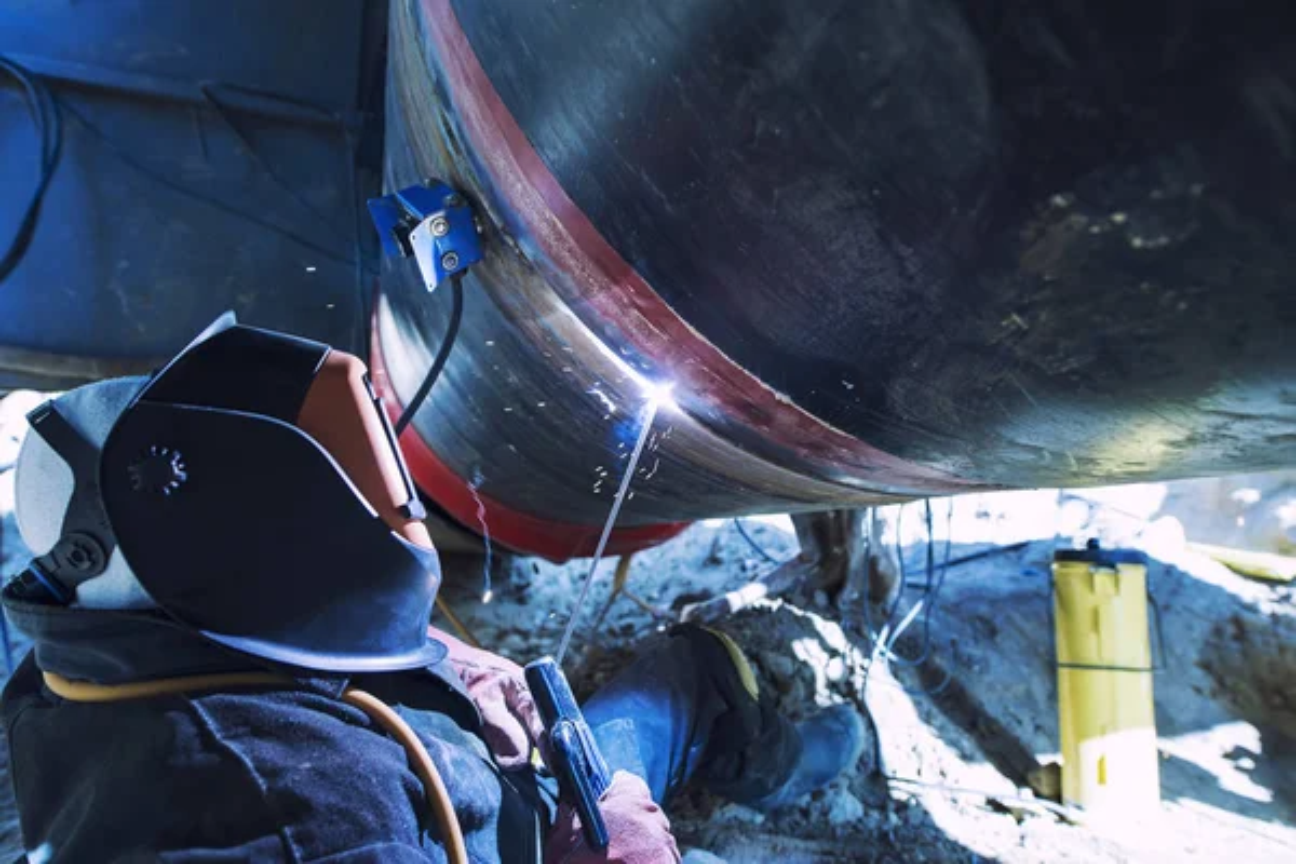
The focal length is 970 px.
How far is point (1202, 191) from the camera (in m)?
0.44
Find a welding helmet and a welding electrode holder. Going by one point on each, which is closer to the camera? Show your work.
Welding helmet: at (236, 504), depth ≈ 67.2 cm
Welding electrode holder: at (571, 746), depth ≈ 82.2 cm
Depths: 67.2 < 82.2
Closer to the camera: welding helmet
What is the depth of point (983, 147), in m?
0.46
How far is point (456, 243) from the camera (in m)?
0.78
